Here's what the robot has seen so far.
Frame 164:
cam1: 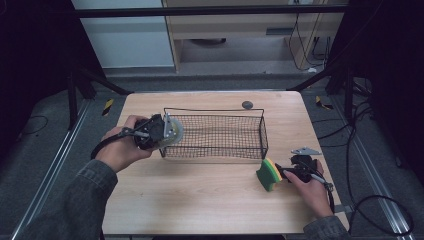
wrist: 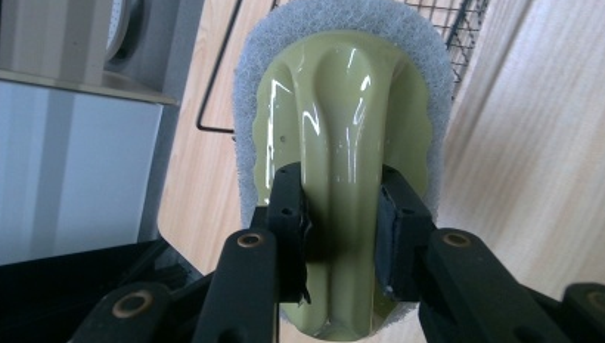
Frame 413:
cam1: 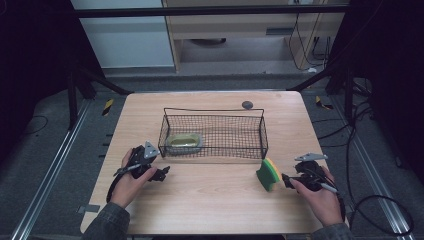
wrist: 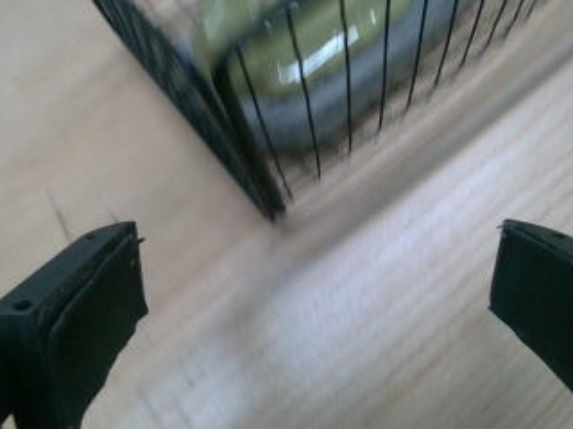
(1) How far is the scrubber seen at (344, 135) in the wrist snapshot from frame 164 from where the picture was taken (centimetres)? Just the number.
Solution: 8.6
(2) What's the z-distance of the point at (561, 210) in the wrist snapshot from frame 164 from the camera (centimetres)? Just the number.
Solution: 21.6
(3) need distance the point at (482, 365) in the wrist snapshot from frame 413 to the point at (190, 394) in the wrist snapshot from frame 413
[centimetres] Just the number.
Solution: 9.4
